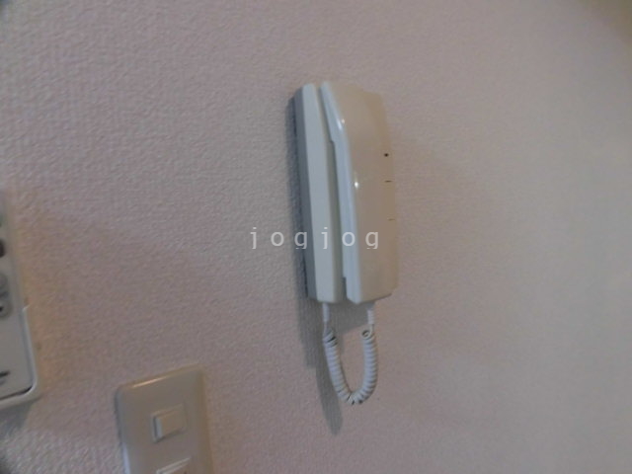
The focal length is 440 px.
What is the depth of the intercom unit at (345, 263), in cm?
43.6
